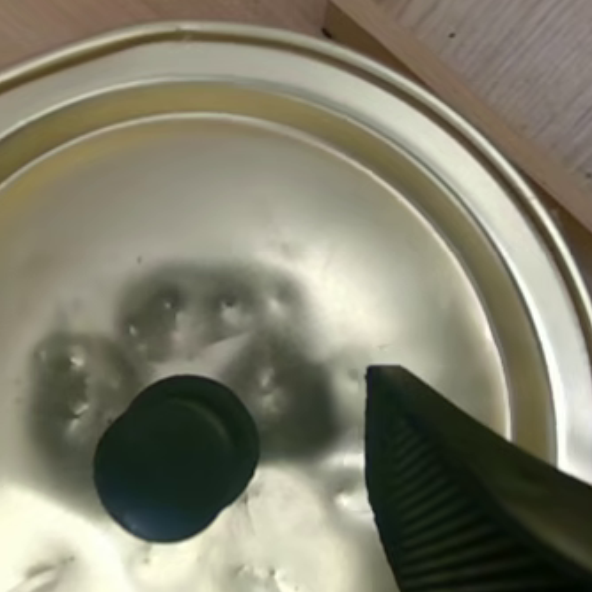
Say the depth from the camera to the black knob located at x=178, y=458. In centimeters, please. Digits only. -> 11.2
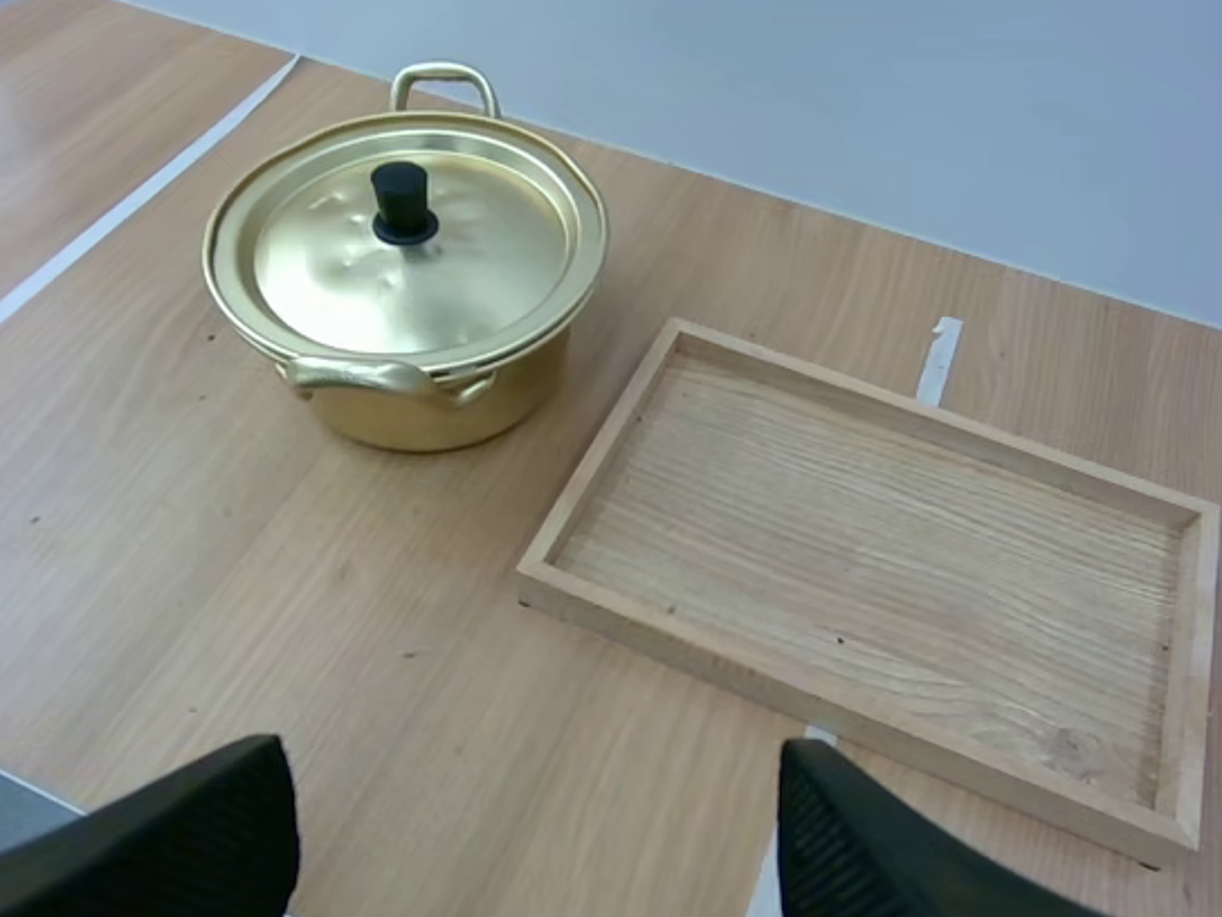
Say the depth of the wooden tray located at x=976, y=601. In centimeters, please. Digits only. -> 36.0
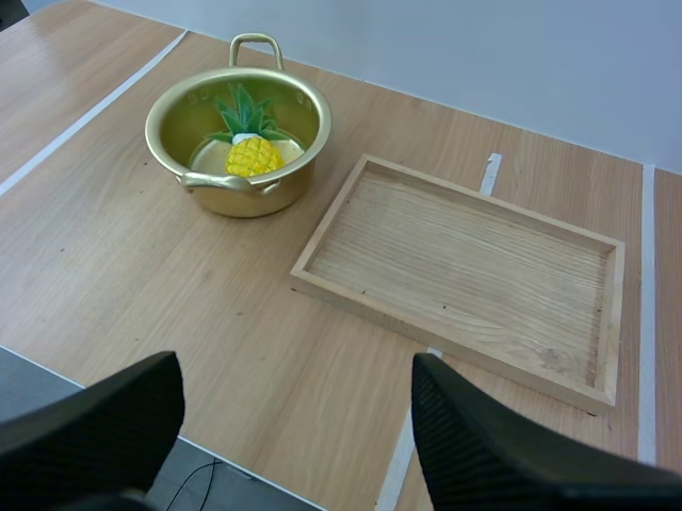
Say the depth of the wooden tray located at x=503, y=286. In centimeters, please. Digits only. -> 35.9
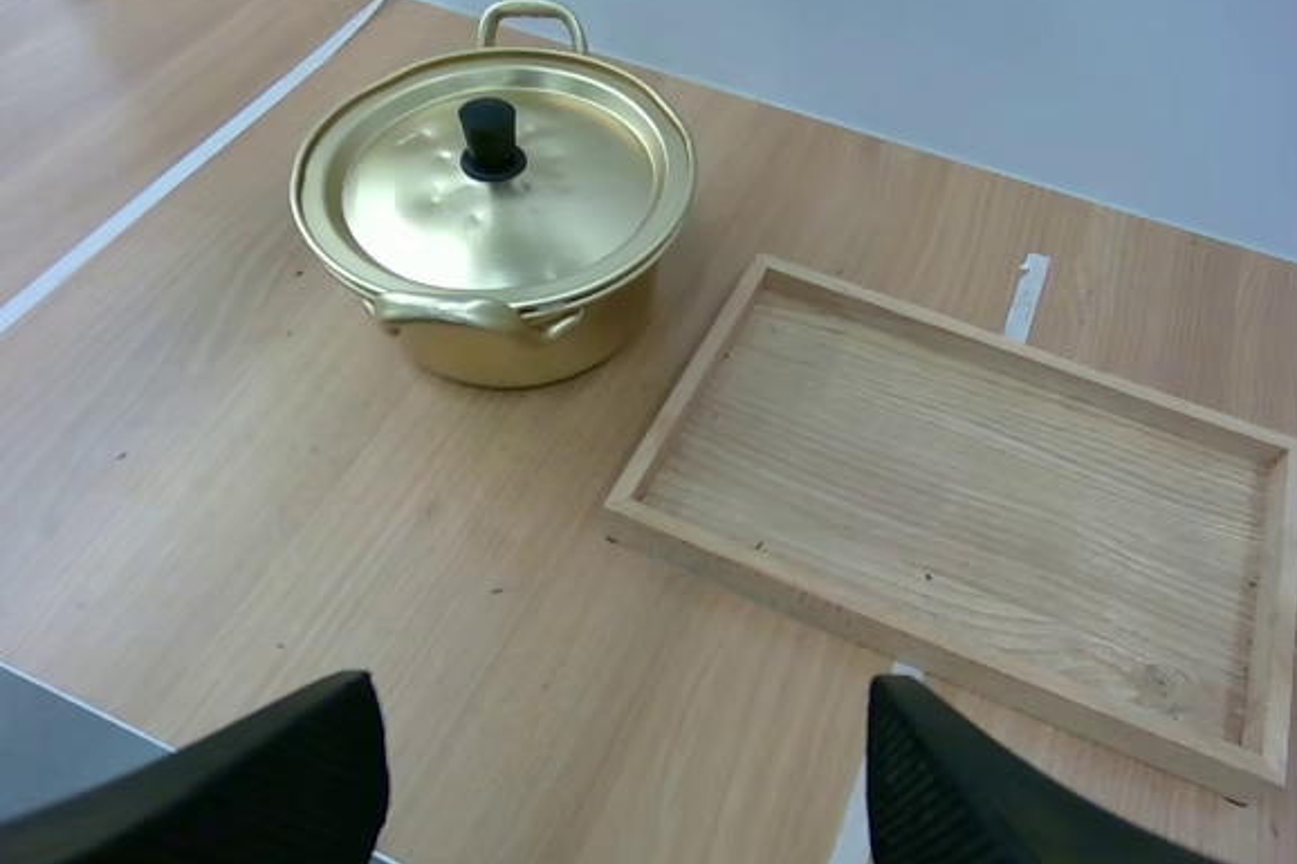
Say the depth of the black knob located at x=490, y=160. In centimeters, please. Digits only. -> 35.7
